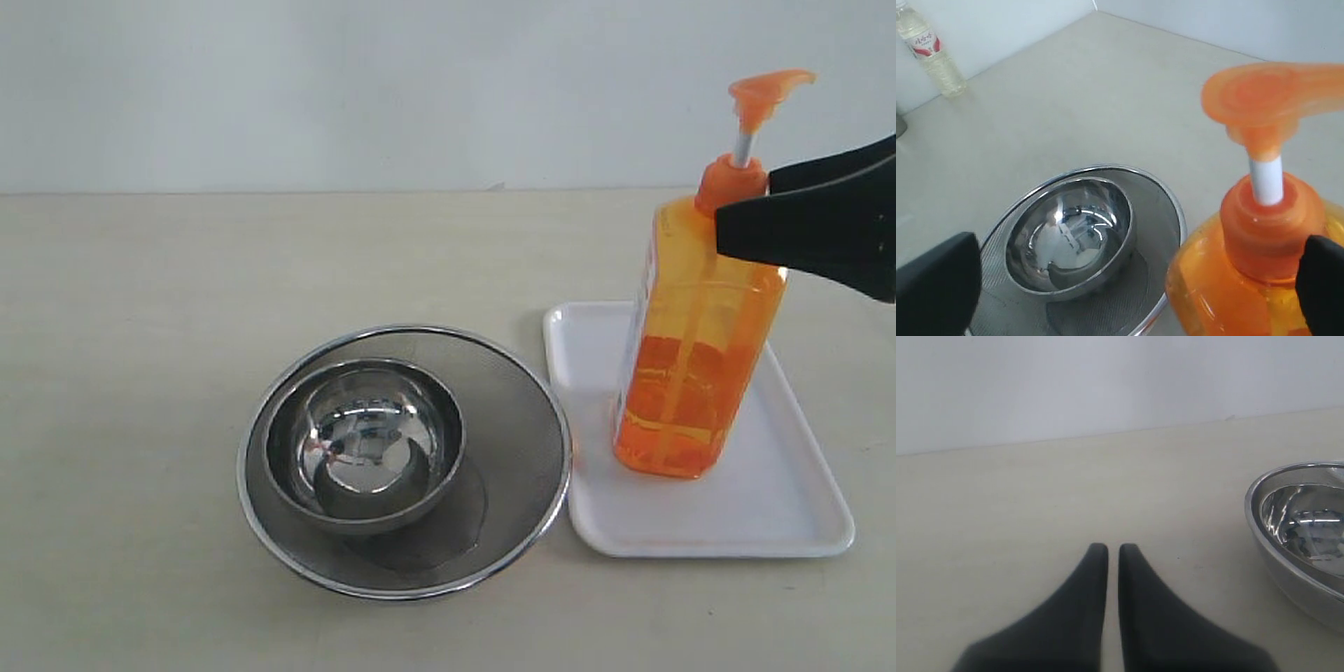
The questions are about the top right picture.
the red label @ (931, 49), width
No need to be exact.
My estimate is 2 inches.
